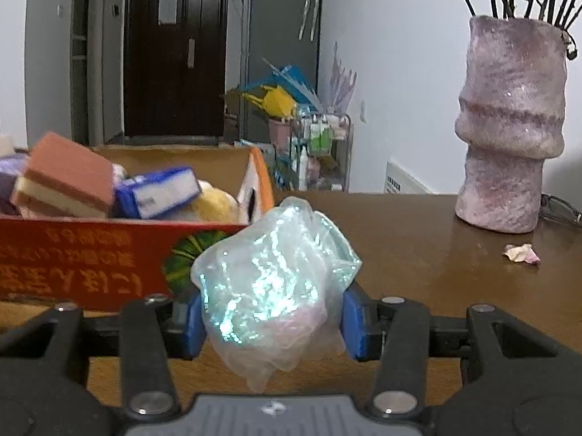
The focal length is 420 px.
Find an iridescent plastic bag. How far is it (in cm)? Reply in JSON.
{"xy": [272, 285], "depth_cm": 11.9}
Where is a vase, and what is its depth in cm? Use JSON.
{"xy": [511, 119], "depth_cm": 38.7}
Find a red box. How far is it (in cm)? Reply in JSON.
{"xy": [89, 262], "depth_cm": 25.0}
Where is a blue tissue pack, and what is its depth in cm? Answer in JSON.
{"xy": [154, 194], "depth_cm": 28.5}
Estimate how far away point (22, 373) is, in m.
0.06
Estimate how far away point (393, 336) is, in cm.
7.9
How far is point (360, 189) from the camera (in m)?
1.84
